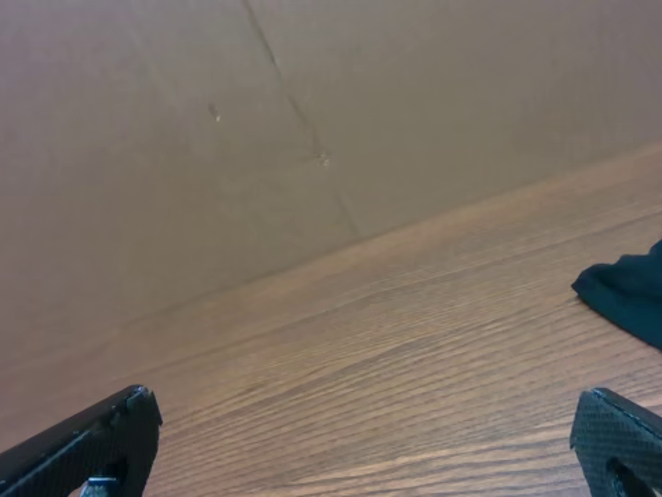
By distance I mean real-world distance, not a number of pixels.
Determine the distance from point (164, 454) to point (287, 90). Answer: Roughly 0.419 meters in a straight line.
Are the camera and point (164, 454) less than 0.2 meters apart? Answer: No.
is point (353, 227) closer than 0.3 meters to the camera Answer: No.
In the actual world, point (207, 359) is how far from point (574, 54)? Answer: roughly 0.563 meters
